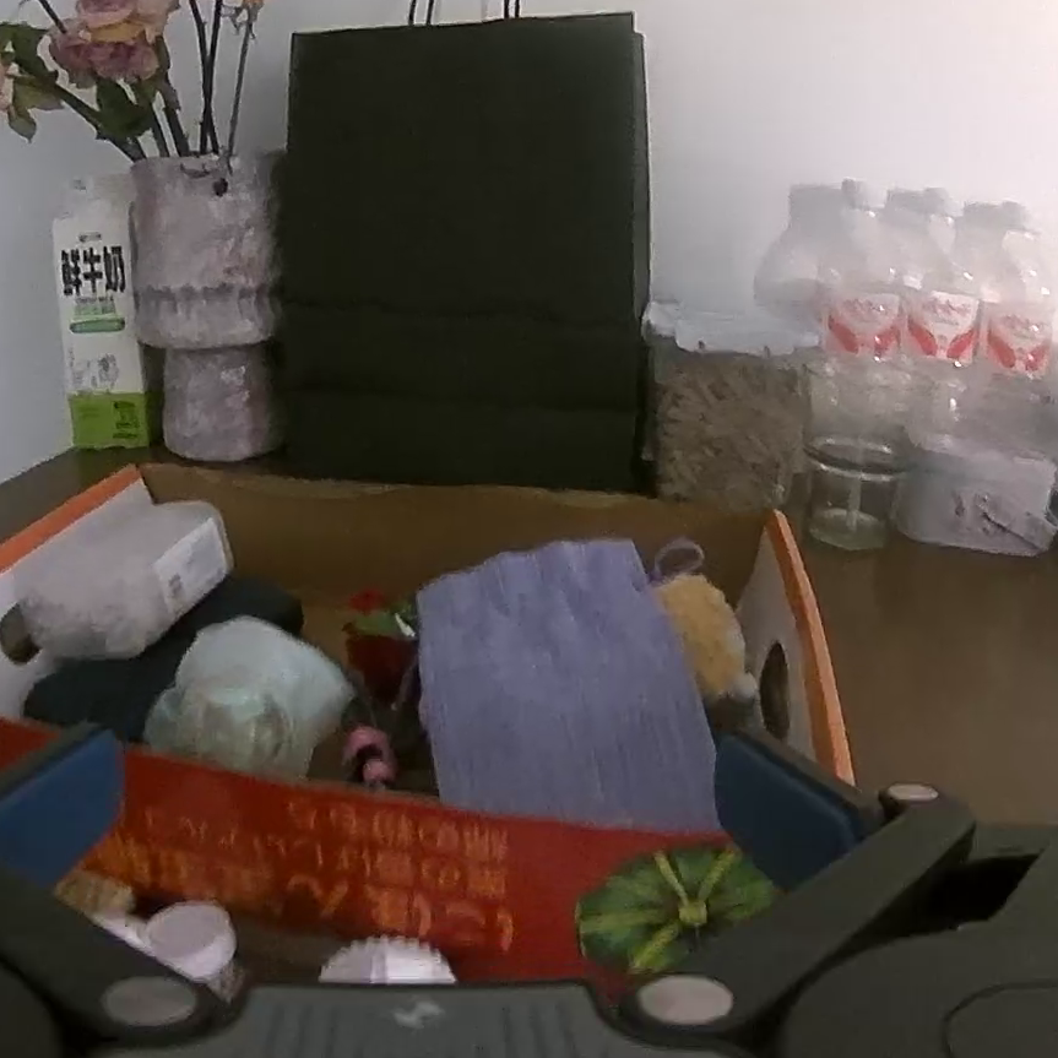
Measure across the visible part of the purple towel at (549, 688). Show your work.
Physical size ≈ 9.7 cm
Endpoints: (422, 693), (694, 684)
Size in the image = √((694 - 422)² + (693 - 684)²) = 272 px
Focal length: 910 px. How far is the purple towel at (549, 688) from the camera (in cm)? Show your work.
Depth = focal length · physical size / size in the image = 910 · 9.7 / 272 = 32.5 cm
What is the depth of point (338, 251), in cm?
62.5
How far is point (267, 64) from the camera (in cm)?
69.2
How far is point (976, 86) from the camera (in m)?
0.533
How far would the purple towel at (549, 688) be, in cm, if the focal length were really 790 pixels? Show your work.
Depth = focal length · physical size / size in the image = 790 · 9.7 / 272 = 28.2 cm
